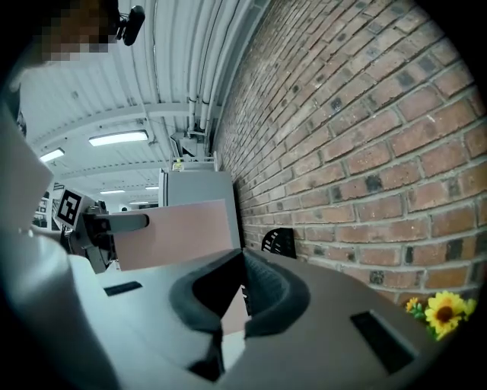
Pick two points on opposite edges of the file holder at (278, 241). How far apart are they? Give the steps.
True span ≈ 12.9 cm
Edge pixels: (264, 236), (295, 243)
Span in pixels = √((295 − 264)² + (243 − 236)²) = 32 px
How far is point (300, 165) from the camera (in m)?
0.380
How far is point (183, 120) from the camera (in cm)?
174.6
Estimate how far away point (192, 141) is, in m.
1.890
